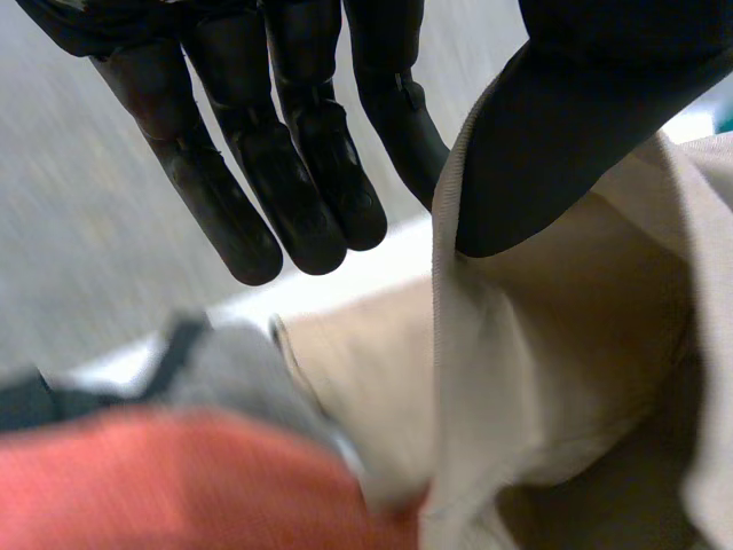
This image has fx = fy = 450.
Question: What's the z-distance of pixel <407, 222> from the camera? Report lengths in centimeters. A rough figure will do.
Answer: 66 centimeters

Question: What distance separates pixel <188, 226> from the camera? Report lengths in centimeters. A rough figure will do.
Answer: 54 centimeters

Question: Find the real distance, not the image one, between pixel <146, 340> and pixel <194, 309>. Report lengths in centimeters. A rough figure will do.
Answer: 7 centimeters

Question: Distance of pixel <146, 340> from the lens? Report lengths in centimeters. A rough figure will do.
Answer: 55 centimeters

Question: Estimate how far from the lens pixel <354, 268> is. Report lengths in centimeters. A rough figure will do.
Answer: 65 centimeters

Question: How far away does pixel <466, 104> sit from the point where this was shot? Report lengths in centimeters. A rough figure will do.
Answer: 64 centimeters

